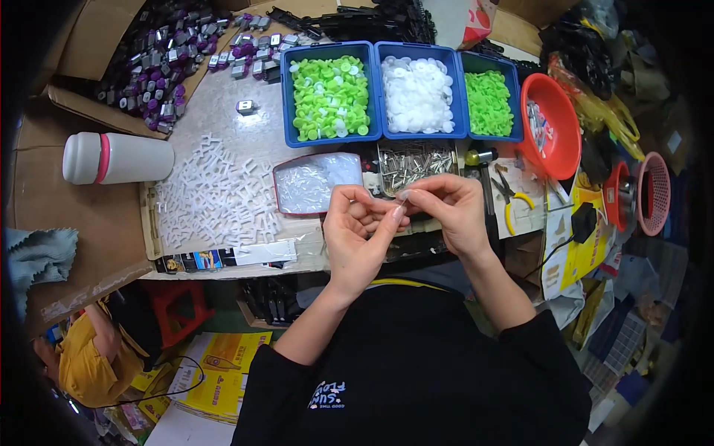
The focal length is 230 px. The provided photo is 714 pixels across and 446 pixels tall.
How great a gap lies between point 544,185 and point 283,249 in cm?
49.9

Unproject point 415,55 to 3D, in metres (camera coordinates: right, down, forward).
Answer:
(0.084, -0.230, 0.256)

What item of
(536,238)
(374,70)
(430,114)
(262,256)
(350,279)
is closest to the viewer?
(350,279)

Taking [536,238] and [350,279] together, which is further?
[536,238]

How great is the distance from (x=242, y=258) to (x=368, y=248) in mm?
217

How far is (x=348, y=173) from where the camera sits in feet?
0.994

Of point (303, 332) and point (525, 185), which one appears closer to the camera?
point (303, 332)

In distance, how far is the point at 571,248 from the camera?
1.183 feet

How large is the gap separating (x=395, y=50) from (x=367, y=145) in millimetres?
149

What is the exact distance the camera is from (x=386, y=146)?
305mm

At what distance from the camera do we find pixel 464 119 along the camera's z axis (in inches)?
10.69

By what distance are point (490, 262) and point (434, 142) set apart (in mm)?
185

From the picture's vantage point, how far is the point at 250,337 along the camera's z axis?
1.022m

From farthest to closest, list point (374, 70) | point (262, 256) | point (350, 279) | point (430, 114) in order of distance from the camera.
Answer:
point (262, 256) > point (430, 114) > point (374, 70) > point (350, 279)

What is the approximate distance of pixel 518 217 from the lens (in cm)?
35.3

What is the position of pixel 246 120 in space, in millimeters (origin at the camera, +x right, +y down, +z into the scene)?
(-168, -151, 299)

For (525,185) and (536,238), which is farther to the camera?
(536,238)

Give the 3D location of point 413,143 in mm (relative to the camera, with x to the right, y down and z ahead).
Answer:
(82, -107, 307)

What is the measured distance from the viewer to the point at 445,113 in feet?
0.924

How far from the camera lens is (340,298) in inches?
9.13

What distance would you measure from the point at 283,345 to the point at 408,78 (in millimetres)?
413

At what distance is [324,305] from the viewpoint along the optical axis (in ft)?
0.794

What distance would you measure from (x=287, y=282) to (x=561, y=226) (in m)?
0.726
